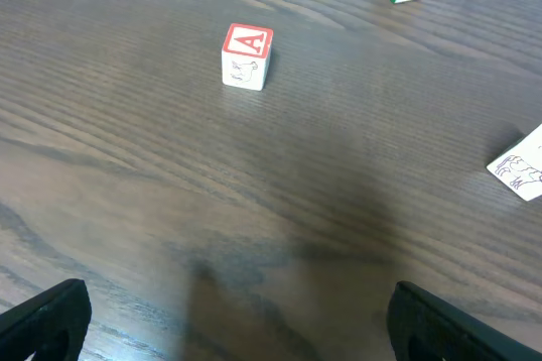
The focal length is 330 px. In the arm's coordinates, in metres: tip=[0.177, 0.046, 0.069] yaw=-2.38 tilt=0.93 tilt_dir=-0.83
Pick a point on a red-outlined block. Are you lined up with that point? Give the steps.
Red-outlined block: at (248, 41)
Going straight down, the gripper lands at: (229, 321)
Gap right in the image ≈ 0.009 m
Gap up in the image ≈ 0.172 m
Image right, in the arm's axes = (cos(yaw), sin(yaw)) = (cos(-2.38), sin(-2.38)) = (-0.724, -0.690)
Image up, in the arm's axes = (-sin(yaw), cos(yaw)) = (0.690, -0.724)
Move = gap right × image right + gap up × image up = 0.009 × (-0.724, -0.690) + 0.172 × (0.690, -0.724) = (0.112, -0.131) m
Target = tip + move = (0.177, 0.046) + (0.112, -0.131) = (0.289, -0.085) m
Length of the move = √(0.112² + (-0.131)²) = 0.172 m
Lined up (within 0.02 m)? 0.172 ≥ 0.02, so no
